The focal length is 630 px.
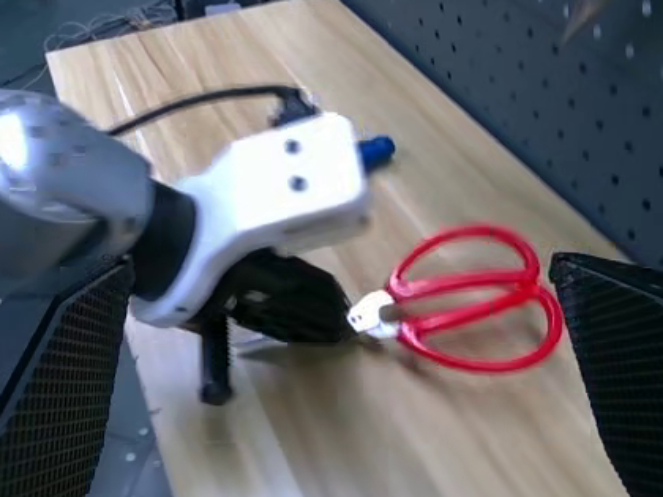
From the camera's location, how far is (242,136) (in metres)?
0.479

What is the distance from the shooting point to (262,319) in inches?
11.02

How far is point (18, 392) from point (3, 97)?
0.163 metres

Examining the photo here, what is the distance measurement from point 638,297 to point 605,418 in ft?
0.067

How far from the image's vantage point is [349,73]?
0.543m

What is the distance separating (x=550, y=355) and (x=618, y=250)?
3.93 inches

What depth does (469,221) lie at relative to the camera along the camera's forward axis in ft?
1.369

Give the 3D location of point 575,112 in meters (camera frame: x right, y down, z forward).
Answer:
(0.152, -0.085, 0.398)

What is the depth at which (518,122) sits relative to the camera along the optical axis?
45.3cm

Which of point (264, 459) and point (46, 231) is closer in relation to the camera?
point (46, 231)

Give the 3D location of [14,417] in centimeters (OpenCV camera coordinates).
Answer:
(-3.2, 1.7, 6.2)

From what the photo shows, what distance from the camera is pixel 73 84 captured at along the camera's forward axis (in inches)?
20.71

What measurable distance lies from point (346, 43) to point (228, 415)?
389 mm

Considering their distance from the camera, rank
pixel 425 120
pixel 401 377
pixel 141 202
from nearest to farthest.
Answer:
pixel 141 202 < pixel 401 377 < pixel 425 120

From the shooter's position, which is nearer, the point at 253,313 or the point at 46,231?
the point at 46,231

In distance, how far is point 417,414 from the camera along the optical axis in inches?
12.65

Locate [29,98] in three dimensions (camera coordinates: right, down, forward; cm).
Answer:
(-10.1, -5.0, 19.8)

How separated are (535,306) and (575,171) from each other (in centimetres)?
10.5

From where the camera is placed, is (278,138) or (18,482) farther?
(278,138)

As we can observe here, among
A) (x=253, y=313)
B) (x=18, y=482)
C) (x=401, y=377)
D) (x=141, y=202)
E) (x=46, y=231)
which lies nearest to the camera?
(x=18, y=482)

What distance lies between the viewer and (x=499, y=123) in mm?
472

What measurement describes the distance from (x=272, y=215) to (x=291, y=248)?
20mm

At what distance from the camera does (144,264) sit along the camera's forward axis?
0.239 metres
